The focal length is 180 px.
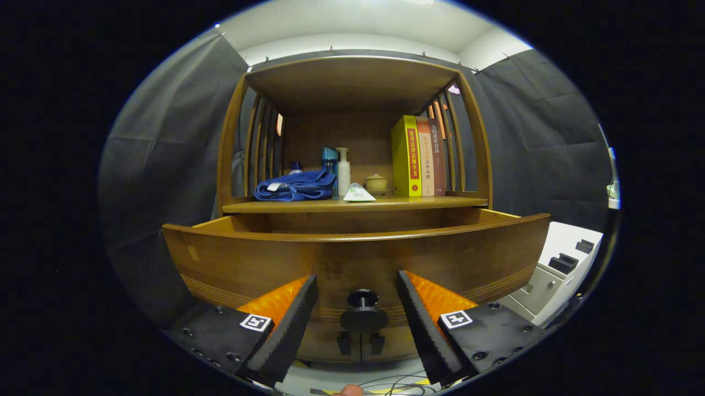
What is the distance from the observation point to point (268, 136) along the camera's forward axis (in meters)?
0.499

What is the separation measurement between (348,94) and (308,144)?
274 millimetres

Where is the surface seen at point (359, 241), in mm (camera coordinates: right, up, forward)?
(2, -35, 149)

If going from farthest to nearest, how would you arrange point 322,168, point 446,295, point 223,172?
1. point 322,168
2. point 223,172
3. point 446,295

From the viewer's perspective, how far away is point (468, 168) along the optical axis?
1.058 metres

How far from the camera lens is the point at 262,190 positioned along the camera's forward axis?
0.419 m

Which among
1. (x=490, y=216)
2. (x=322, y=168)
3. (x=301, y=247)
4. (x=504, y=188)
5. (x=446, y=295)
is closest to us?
(x=446, y=295)

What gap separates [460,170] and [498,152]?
3.511 ft

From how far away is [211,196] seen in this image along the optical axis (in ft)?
2.330

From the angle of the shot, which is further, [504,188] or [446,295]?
[504,188]

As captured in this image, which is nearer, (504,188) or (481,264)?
(481,264)

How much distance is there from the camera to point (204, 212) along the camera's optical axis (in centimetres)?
64.9

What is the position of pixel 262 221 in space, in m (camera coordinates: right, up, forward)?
(-0.236, -0.045, 0.405)

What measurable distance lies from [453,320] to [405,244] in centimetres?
9.3

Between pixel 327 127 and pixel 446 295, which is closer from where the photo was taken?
pixel 446 295

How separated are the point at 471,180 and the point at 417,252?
120.0 cm

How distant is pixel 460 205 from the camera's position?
0.311 metres

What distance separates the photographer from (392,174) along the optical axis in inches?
26.93

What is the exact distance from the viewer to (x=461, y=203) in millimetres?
311

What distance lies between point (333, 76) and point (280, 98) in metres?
0.208

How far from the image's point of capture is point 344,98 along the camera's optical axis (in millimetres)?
521

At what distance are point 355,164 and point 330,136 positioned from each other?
0.168 m

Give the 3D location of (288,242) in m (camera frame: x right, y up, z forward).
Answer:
(-0.060, -0.038, 0.148)
